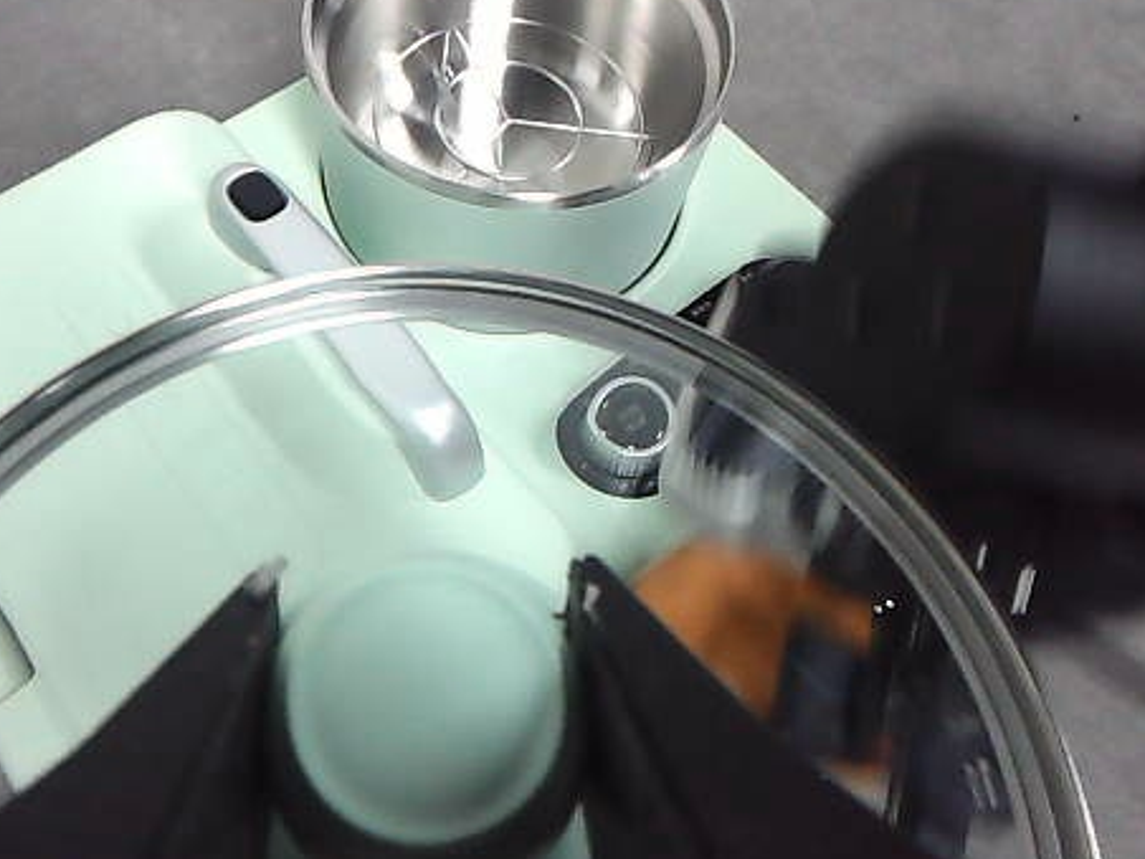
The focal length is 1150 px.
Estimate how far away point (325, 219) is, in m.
0.470
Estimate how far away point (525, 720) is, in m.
0.105
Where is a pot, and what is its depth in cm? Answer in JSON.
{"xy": [520, 74], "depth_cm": 47.5}
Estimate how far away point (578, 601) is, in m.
0.110
